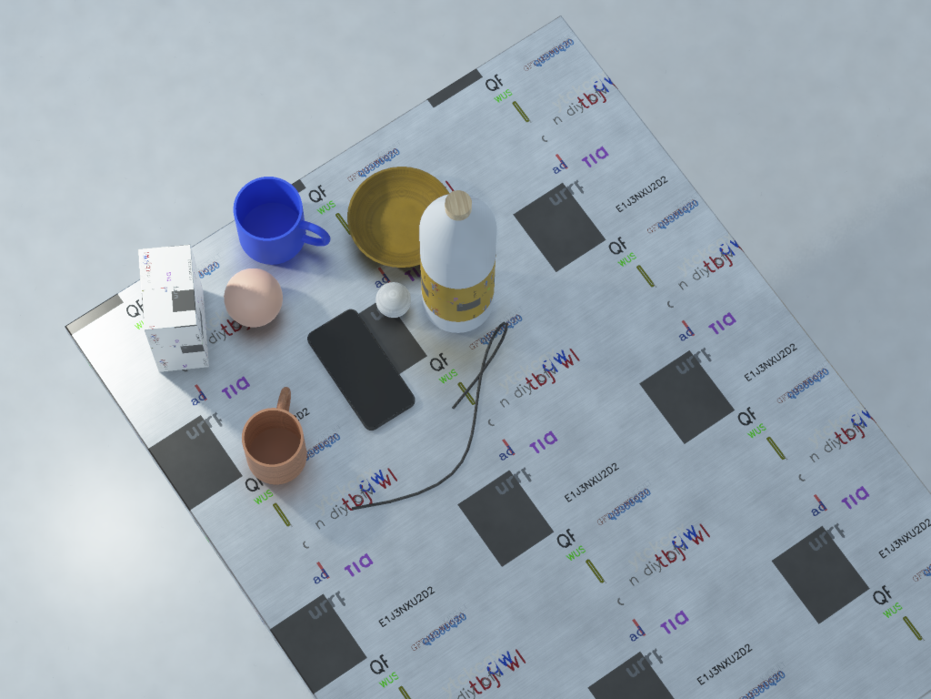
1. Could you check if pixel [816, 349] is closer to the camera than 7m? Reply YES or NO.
YES
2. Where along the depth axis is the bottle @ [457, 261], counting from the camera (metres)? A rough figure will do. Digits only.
2.8
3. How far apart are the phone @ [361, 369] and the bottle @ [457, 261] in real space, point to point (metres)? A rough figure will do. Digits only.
0.3
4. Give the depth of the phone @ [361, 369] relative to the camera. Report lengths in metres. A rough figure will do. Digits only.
3.0
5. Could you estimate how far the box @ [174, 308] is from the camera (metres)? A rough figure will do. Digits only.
2.9
